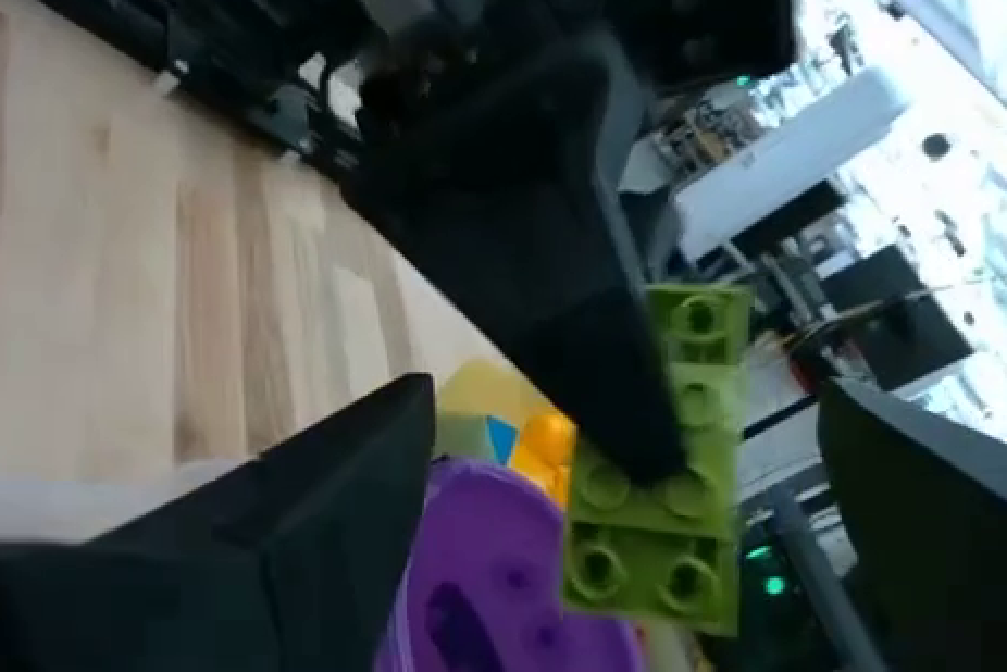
Quick question, how long is the green brick located at (638,573)? Round it. Answer: 3 cm
Let me know whether the green brick located at (638,573) exceeds 4 cm in width. Answer yes or no. Answer: No
